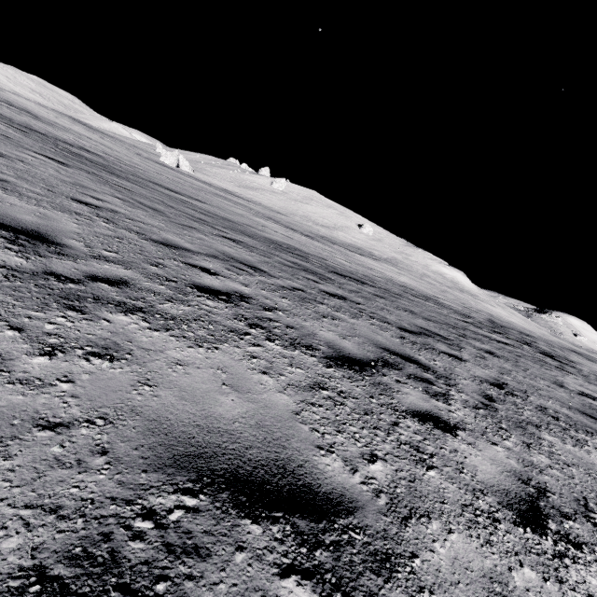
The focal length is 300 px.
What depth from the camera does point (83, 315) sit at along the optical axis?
8.13 feet

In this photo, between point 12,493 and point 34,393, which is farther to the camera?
point 34,393

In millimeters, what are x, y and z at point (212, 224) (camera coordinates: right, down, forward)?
(-3252, -2795, 11250)

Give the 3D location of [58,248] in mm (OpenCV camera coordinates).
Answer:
(-2834, -589, 3521)

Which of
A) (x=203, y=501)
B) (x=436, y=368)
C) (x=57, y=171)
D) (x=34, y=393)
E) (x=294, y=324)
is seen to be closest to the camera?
(x=203, y=501)

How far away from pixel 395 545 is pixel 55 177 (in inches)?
381

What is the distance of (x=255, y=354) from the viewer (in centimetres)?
310

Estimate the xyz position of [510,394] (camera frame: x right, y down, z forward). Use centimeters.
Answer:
(414, 186, 582)

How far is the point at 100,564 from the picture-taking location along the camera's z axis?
1.09 metres

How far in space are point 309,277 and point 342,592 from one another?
7.87 meters

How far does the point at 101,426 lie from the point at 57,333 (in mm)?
965

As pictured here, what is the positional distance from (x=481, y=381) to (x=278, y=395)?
505cm

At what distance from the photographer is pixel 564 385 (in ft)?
31.4

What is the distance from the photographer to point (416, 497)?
2094 mm

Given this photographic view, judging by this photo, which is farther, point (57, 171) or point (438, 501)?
point (57, 171)

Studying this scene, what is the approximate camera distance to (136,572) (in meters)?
1.11

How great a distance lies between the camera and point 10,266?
2723 millimetres

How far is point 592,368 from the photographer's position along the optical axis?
75.3 feet

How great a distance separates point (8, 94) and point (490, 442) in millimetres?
55784

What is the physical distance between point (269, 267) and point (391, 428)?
18.7 feet

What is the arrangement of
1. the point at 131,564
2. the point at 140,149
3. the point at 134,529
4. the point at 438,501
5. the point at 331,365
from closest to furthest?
the point at 131,564
the point at 134,529
the point at 438,501
the point at 331,365
the point at 140,149

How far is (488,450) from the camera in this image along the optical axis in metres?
3.22

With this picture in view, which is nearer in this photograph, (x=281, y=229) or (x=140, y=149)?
(x=281, y=229)
